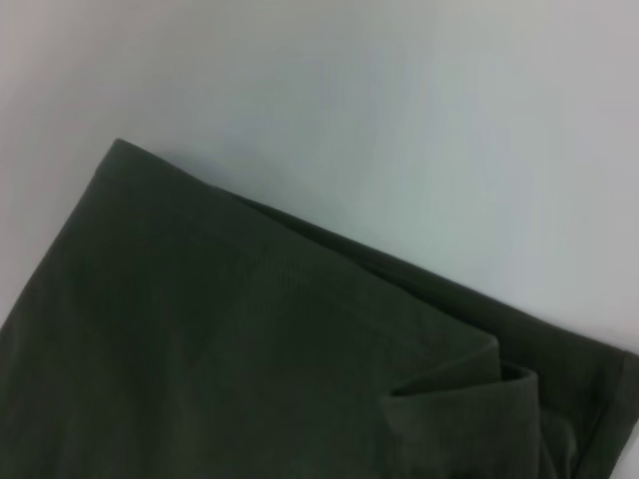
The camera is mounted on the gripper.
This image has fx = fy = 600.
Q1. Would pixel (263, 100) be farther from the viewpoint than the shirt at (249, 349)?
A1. Yes

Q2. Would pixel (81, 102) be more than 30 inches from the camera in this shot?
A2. No

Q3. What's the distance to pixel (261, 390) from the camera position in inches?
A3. 9.9 inches

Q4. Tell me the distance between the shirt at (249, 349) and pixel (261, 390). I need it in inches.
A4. 0.7 inches

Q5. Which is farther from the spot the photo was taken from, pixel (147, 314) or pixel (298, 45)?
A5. Pixel (298, 45)

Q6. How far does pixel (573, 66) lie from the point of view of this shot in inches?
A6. 11.4 inches

